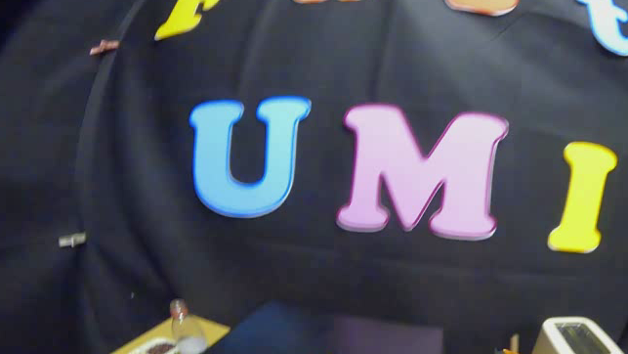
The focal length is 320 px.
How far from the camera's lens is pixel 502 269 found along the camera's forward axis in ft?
2.018

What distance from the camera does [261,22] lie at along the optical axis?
2.592ft

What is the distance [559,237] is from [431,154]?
1.274 ft

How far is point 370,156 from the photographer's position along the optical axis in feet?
2.309

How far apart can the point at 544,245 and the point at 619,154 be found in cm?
35.6

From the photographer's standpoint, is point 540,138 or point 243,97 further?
point 243,97

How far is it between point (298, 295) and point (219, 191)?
0.363 m

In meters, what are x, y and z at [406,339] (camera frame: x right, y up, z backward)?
(0.124, -0.276, -0.402)

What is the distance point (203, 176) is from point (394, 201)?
1.639ft

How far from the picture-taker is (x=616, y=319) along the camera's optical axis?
50.5 centimetres

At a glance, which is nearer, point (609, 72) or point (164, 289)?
point (609, 72)

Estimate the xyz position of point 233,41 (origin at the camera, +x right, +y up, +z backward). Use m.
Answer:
(-0.255, 0.432, -0.810)

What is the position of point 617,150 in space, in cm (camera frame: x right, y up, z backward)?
(72.9, 12.0, -53.1)

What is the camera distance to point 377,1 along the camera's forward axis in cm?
70.8

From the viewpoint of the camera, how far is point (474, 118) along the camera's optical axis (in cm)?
64.2

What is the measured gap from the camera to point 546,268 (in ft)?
1.911

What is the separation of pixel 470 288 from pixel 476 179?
300mm

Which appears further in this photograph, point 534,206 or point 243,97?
point 243,97

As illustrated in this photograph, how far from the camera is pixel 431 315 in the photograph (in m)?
0.662

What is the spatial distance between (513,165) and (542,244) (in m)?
0.233

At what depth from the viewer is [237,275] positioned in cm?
80.6
